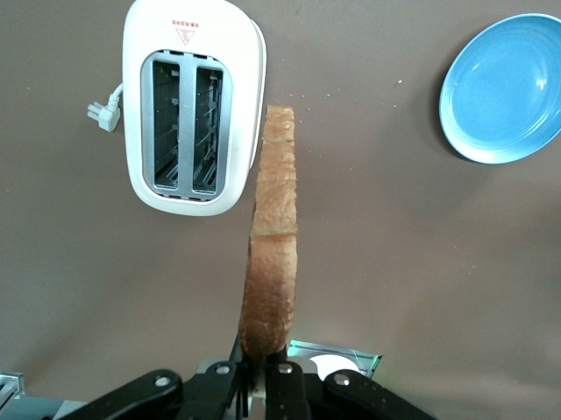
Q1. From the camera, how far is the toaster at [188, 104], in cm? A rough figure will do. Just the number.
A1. 34

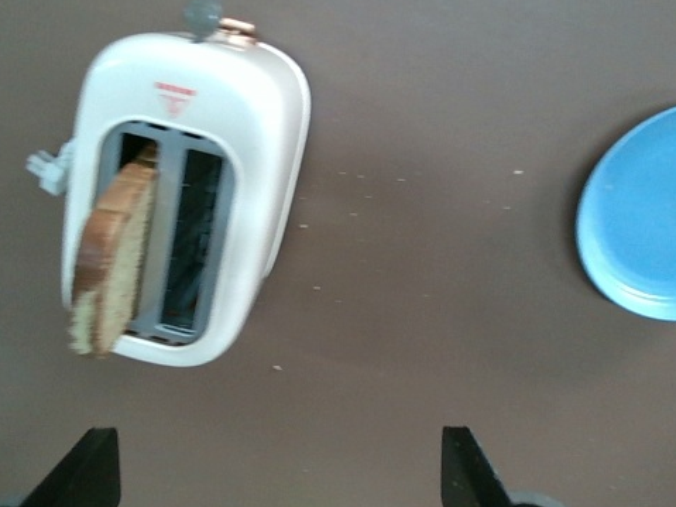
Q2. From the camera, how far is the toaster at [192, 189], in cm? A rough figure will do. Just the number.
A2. 35

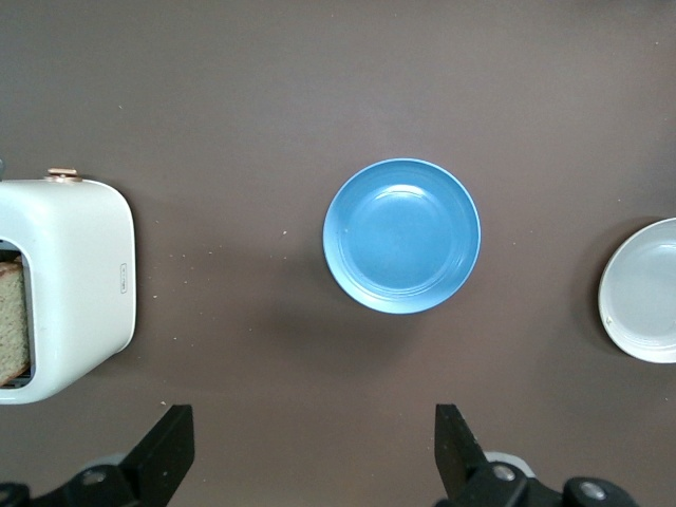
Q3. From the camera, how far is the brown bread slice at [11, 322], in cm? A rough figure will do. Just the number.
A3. 38

